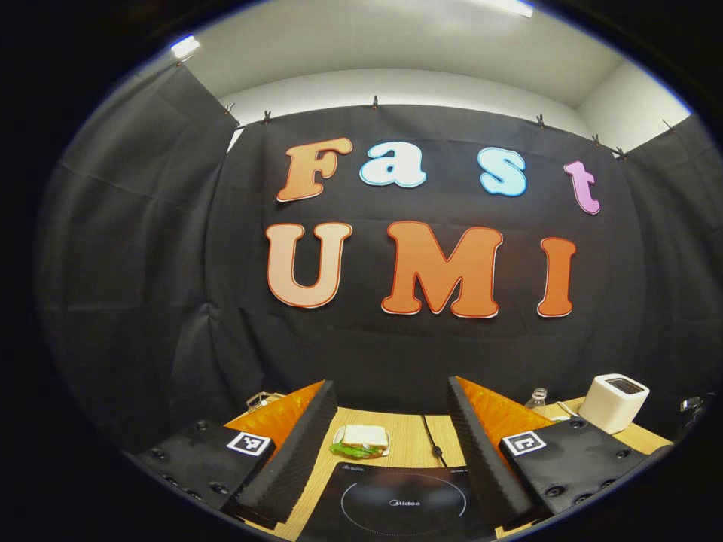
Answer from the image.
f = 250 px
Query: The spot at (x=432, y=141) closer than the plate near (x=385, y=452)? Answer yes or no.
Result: no
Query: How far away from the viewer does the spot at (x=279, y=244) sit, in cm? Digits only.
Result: 81.6
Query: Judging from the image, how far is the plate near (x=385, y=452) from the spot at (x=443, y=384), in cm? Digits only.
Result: 31.3
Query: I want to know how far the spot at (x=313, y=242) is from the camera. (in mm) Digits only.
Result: 792
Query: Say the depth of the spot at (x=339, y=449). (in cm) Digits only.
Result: 40.7
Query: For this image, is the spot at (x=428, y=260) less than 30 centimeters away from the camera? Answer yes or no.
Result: no
